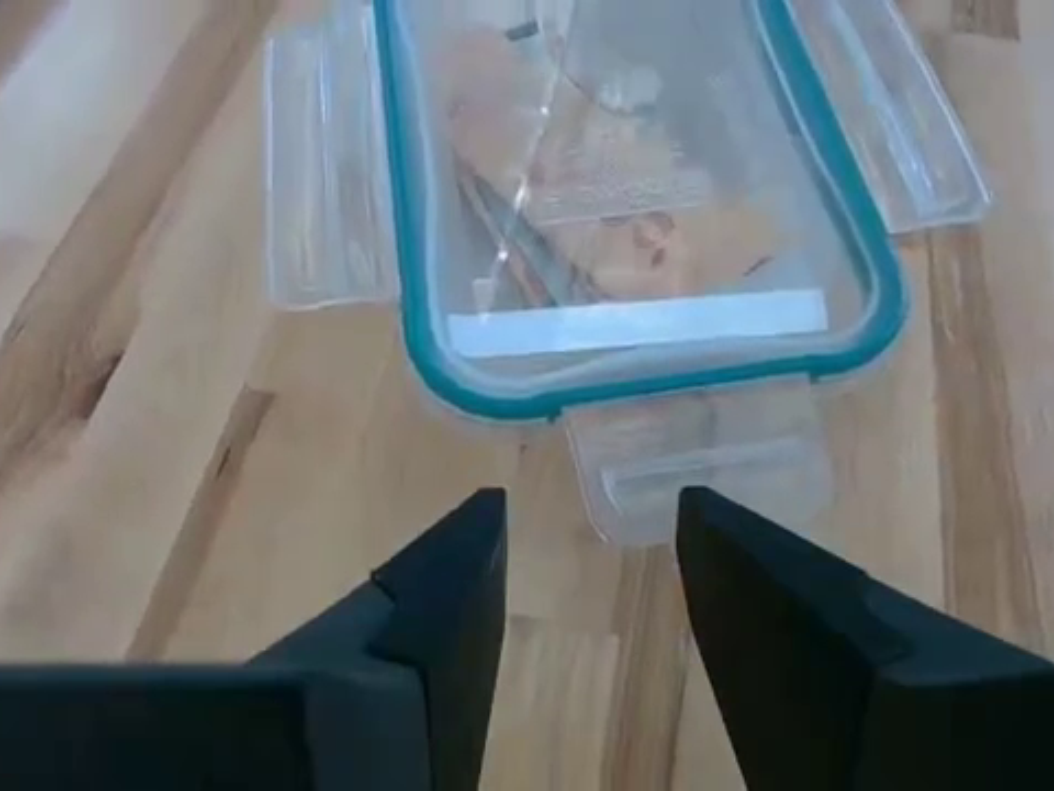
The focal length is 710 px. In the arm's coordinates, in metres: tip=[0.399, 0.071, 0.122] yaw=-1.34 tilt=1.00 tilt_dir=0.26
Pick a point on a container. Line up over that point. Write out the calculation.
Container: pixel (596, 172)
Where the gripper would land: (592, 701)
Offset right in the image ~ 0.010 m
Offset up in the image ~ 0.183 m
Image right, in the arm's axes = (cos(yaw), sin(yaw)) = (cos(-1.34), sin(-1.34)) = (0.229, -0.973)
Image up, in the arm's axes = (-sin(yaw), cos(yaw)) = (0.973, 0.229)
Move = offset right * image right + offset up * image up = 0.010 * (0.229, -0.973) + 0.183 * (0.973, 0.229) = (0.180, 0.032) m
Goal = tip + move = (0.399, 0.071) + (0.180, 0.032) = (0.579, 0.103) m
Length of the move = sqrt(0.180**2 + 0.032**2) = 0.183 m
Lined up already (within 0.02 m)? 0.183 >= 0.02, so no
